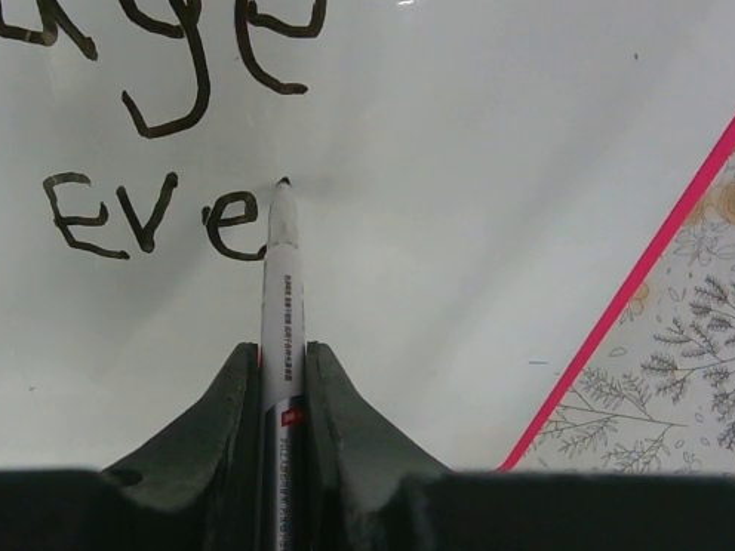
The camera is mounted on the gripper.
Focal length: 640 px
### From the surface at <283, 314>, how far is the surface at <359, 52> in m?
0.069 meters

### please estimate depth for the surface at <73, 334>
Measure in m.
0.207 meters

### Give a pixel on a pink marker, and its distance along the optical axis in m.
This photo doesn't show any pink marker.

